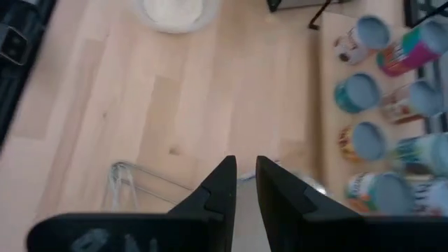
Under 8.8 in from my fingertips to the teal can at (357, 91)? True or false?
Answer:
false
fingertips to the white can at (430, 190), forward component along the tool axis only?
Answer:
15.8 cm
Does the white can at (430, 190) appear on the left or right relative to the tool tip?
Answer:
right
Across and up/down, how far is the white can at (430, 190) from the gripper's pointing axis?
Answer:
right 26.8 cm, down 13.1 cm
